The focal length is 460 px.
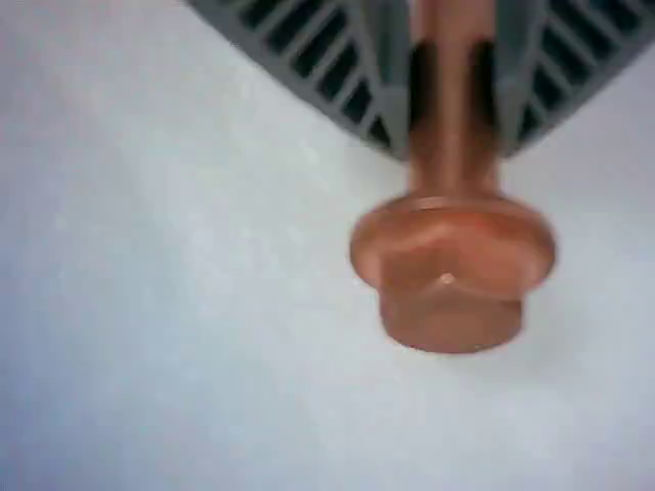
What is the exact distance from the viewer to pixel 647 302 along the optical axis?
13.3 cm

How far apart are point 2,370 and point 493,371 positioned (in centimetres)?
18.2

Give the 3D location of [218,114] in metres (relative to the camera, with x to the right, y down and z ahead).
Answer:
(-0.032, -0.039, 0.137)

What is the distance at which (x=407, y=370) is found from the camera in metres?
0.154

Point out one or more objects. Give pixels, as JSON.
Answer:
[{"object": "copper bolt", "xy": [450, 266]}]

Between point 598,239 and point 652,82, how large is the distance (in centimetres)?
4.2

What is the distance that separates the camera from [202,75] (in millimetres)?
134

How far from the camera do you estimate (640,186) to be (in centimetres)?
12.4

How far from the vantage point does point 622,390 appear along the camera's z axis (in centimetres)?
14.4

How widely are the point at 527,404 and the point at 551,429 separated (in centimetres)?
1.2

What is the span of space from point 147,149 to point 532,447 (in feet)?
0.519

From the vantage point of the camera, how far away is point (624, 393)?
0.472 feet

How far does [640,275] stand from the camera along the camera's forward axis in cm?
13.1

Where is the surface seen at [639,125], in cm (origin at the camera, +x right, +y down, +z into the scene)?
(8.0, -3.1, 11.9)

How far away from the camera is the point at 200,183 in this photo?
5.71 inches
